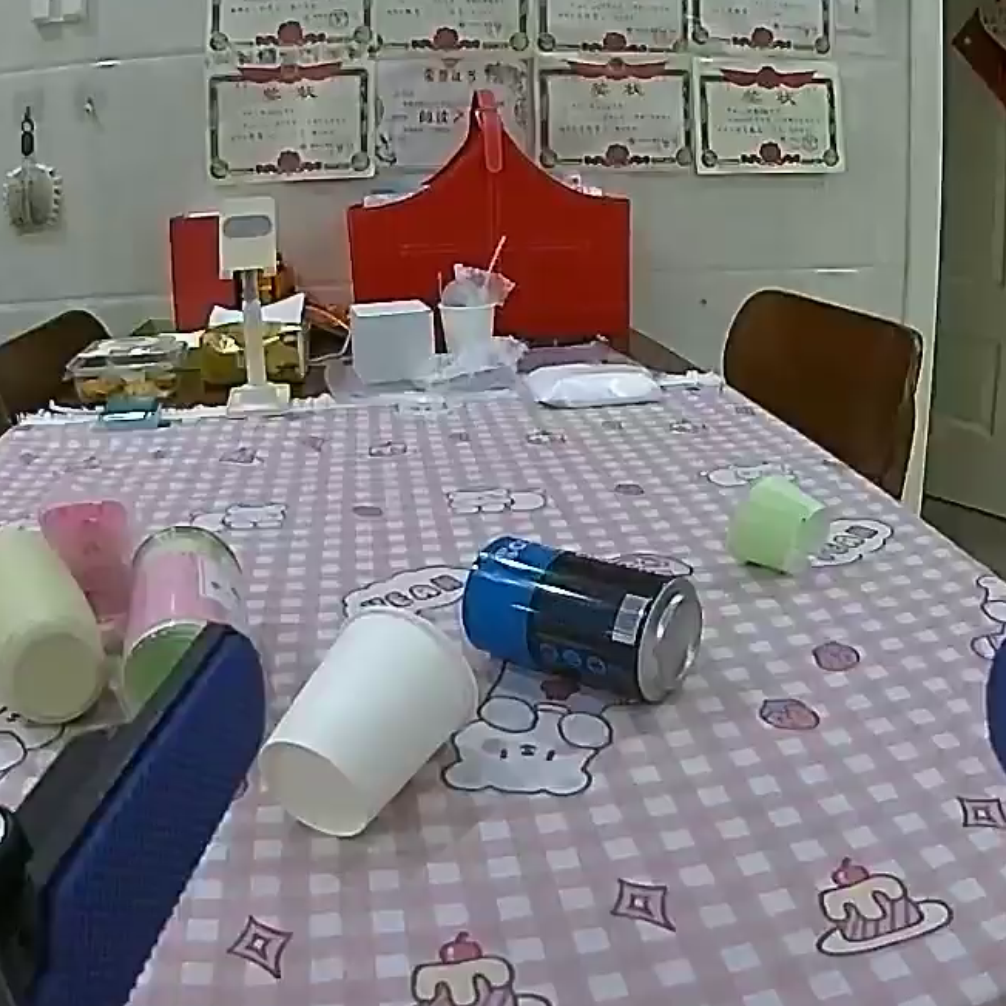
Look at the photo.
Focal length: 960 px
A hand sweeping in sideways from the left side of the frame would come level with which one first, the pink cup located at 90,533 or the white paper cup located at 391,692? The pink cup.
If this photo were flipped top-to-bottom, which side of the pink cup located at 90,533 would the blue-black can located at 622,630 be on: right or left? Right.
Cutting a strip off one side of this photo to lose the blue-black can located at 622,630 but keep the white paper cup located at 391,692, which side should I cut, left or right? Right.
